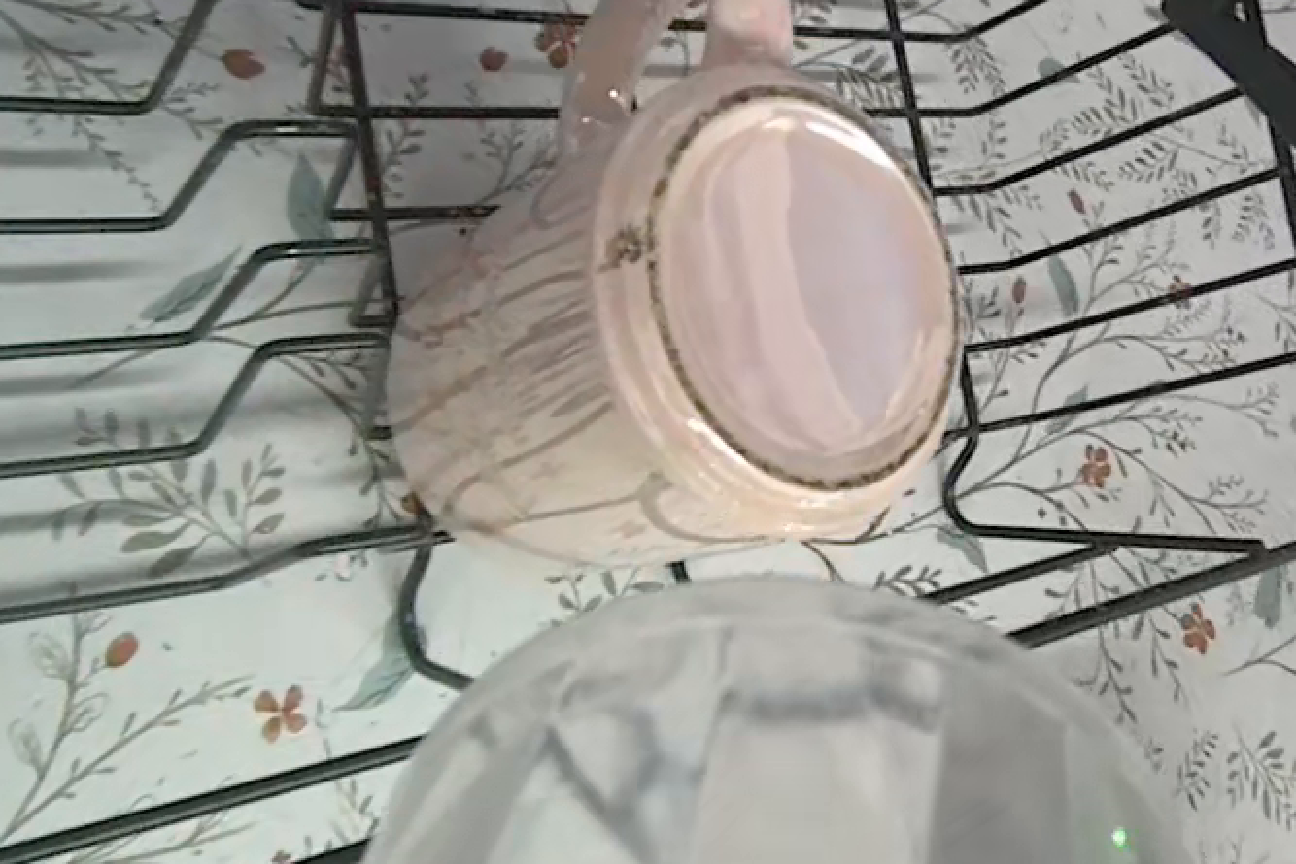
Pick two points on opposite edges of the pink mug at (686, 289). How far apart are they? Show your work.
Real span ~ 9.2 cm
Endpoints: (530, 190), (933, 446)
Span in the image = sqrt((933 - 530)**2 + (446 - 190)**2) = 477 px
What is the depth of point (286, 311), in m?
0.333
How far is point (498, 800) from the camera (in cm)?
9.5
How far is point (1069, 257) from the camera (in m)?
0.501
